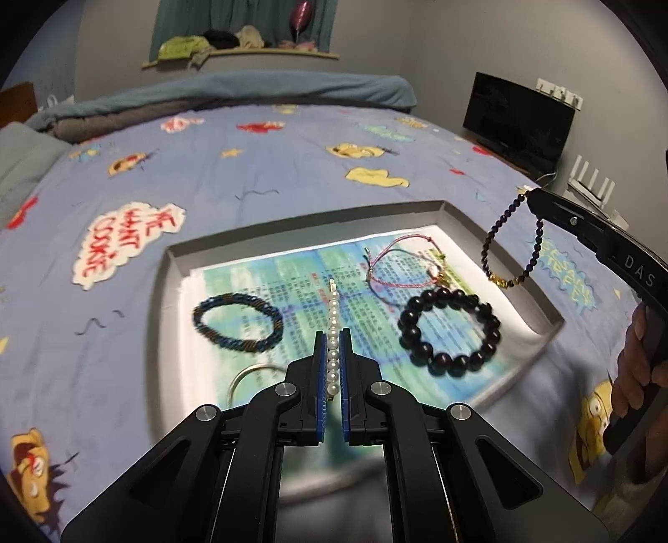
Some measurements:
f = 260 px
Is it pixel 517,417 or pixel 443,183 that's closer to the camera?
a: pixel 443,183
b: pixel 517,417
b
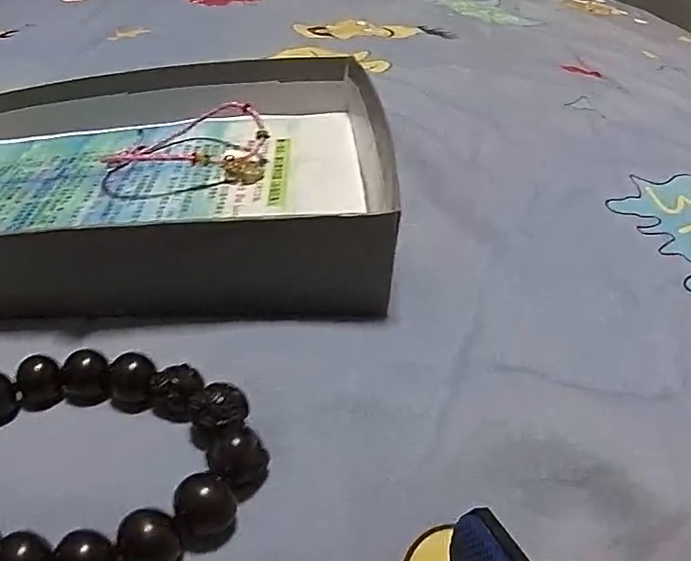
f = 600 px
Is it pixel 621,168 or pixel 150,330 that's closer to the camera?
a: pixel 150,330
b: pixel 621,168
a
